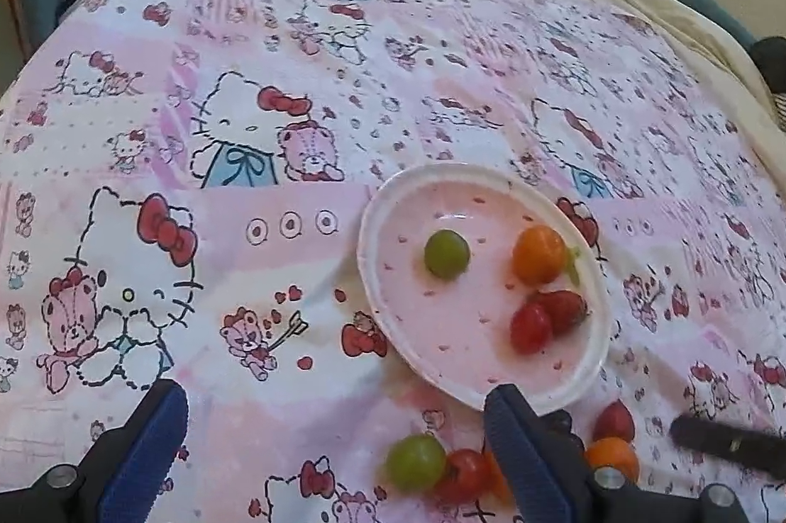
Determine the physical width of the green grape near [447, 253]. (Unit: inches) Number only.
1.3
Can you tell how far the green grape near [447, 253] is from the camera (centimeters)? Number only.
28.1
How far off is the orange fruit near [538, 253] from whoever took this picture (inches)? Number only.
11.3
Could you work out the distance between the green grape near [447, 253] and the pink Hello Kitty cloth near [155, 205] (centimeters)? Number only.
19.0
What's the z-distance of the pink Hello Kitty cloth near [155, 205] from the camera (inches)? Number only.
10.1
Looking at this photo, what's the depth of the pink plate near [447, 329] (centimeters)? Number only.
27.6
